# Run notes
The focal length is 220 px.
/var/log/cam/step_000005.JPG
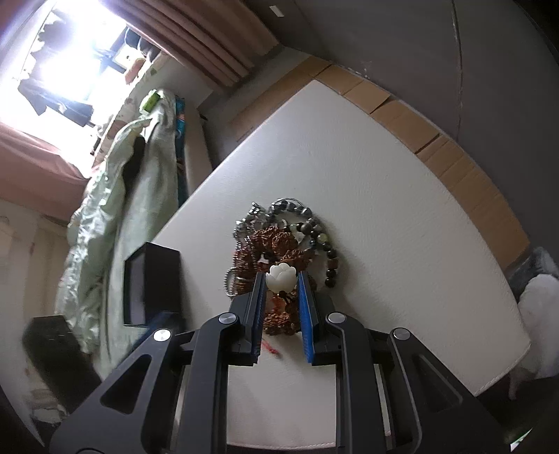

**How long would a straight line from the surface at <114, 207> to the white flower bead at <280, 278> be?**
75.4 cm

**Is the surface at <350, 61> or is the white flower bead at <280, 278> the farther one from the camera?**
the surface at <350, 61>

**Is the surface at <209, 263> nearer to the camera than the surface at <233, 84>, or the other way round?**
the surface at <209, 263>

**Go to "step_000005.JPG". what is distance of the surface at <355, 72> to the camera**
76.9 cm

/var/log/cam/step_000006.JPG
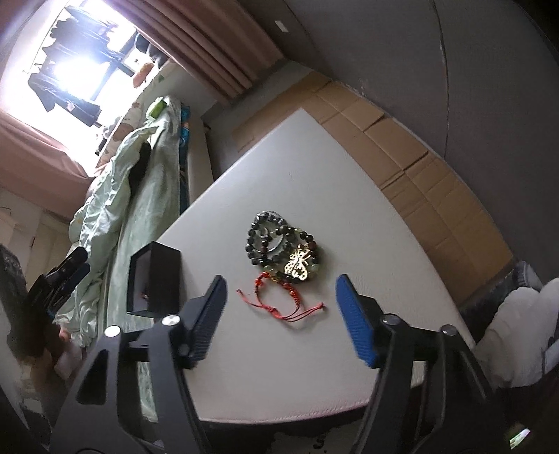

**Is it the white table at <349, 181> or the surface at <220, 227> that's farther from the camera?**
the surface at <220, 227>

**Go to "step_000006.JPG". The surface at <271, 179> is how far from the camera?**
28.1 cm

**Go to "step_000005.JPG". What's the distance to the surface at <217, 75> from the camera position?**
119.4 cm

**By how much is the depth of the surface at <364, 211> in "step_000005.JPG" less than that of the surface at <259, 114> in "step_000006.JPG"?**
106.2 cm

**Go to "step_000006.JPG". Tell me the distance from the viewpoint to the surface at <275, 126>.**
108.0 cm

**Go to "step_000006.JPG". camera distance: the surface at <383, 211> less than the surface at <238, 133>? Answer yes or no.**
yes

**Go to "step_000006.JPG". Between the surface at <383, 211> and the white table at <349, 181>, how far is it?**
5.0 cm

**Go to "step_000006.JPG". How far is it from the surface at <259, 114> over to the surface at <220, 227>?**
115.0 cm

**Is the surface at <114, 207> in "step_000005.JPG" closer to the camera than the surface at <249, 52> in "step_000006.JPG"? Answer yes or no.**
yes

